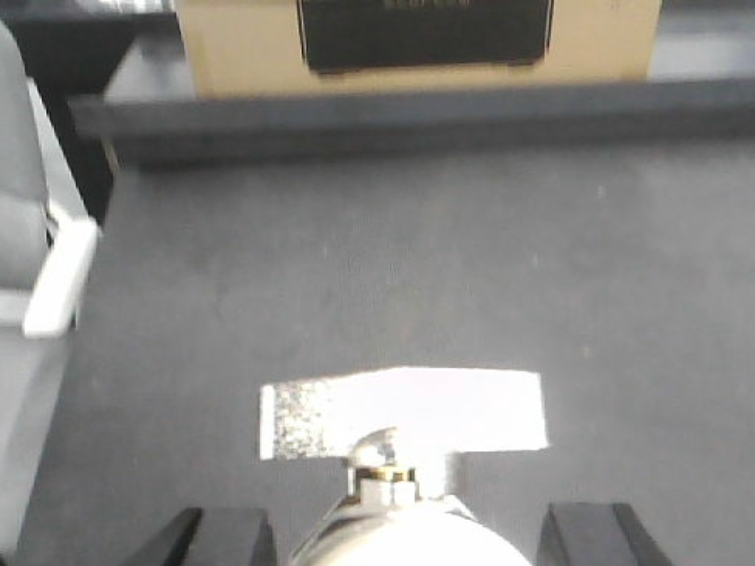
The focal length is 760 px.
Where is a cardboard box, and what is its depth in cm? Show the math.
Location: (251, 47)
Edges: (186, 48), (650, 48)
Size in the image = 650 - 186 = 464 px
True size ~ 45.1 cm
Depth = focal length * true size / size in the image = 760 * 45.1 / 464 = 73.9 cm
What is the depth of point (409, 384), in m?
0.199
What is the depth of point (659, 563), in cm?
9.9
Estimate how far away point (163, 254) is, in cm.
72.0
